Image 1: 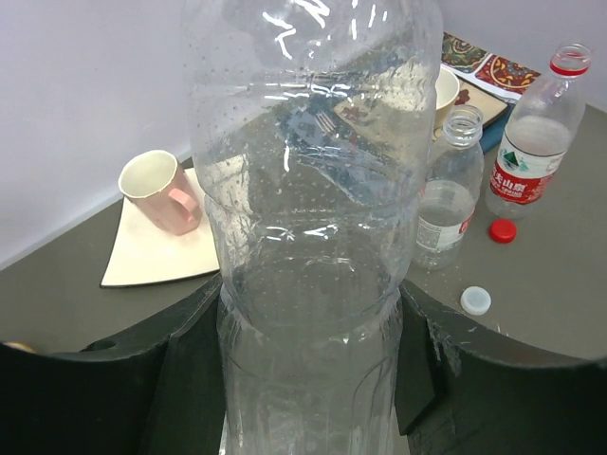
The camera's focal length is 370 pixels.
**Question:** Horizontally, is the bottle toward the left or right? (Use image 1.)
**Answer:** right

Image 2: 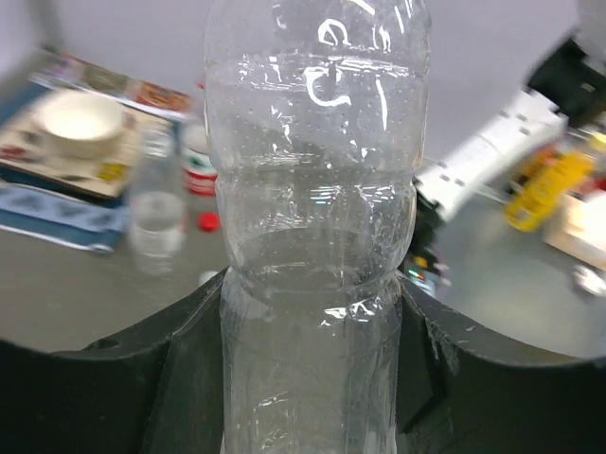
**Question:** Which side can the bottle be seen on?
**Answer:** left

